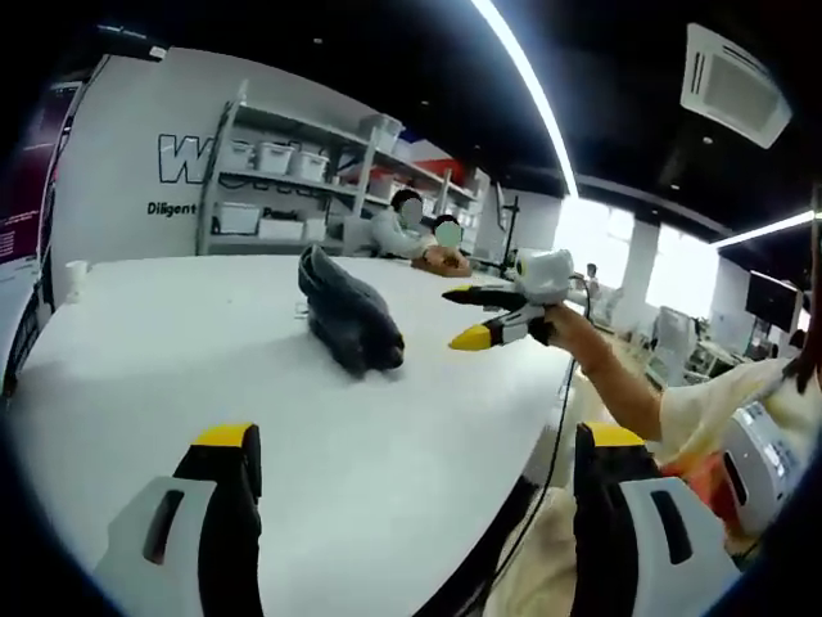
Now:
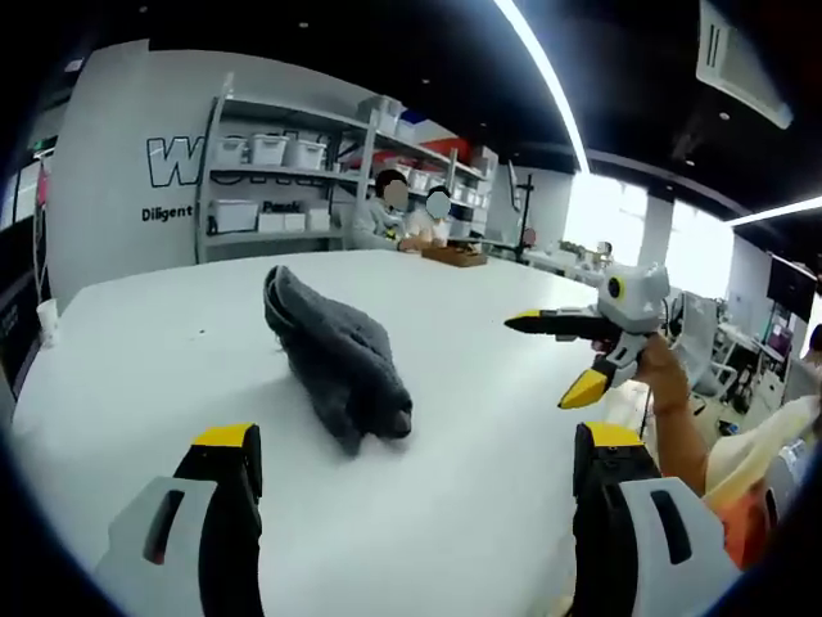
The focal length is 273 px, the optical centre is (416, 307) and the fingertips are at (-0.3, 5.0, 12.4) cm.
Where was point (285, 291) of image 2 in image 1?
[319, 262]
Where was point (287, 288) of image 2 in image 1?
[320, 260]
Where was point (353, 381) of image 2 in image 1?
[364, 321]
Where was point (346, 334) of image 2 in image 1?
[360, 292]
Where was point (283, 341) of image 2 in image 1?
[310, 299]
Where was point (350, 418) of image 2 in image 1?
[361, 346]
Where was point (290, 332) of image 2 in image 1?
[317, 293]
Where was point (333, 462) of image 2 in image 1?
[343, 382]
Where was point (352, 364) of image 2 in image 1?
[363, 310]
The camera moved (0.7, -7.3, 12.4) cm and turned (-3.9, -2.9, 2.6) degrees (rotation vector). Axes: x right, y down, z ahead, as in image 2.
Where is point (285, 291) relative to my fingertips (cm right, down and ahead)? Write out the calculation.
In image 1: (319, 262)
Lens distortion: small
Corrected for the turn = (319, 262) rotated by (3.9, 2.9, -2.6) degrees = (331, 248)
Parallax in x = 331 − 285 = 46 px
Pixels from centre = 331 − 416 = -85 px
Depth = (focal length × move right − pixels from centre × move ahead) / parallax = (273 × 0.7 − (-85) × 12.4) / 46 = (191.1 − (-1054)) / 46 = 1245.1 / 46 = 27.1 cm
Right of the camera ≈ -14.2 cm
Down from the camera ≈ -1.8 cm
Offset = (right, down, depth) − fingertips = (-14.2, -1.8, 27.1) − (-0.3, 5.0, 12.4) = (-13.9, -6.8, 14.7) cm
Is that point where the fingertips would close? no
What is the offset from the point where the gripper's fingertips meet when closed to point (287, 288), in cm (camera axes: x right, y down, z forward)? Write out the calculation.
In image 1: (320, 260)
Lens distortion: small
Corrected for the turn = (320, 260) rotated by (3.9, 2.9, -2.6) degrees = (332, 246)
Parallax in x = 332 − 287 = 45 px
Pixels from centre = 332 − 416 = -84 px
Depth = (focal length × move right − pixels from centre × move ahead) / parallax = (273 × 0.7 − (-84) × 12.4) / 45 = (191.1 − (-1041.6)) / 45 = 1232.7 / 45 = 27.4 cm
Right of the camera ≈ -14.2 cm
Down from the camera ≈ -2.1 cm
Offset = (right, down, depth) − fingertips = (-14.2, -2.1, 27.4) − (-0.3, 5.0, 12.4) = (-13.9, -7.1, 15.0) cm
Is that point where the fingertips would close? no
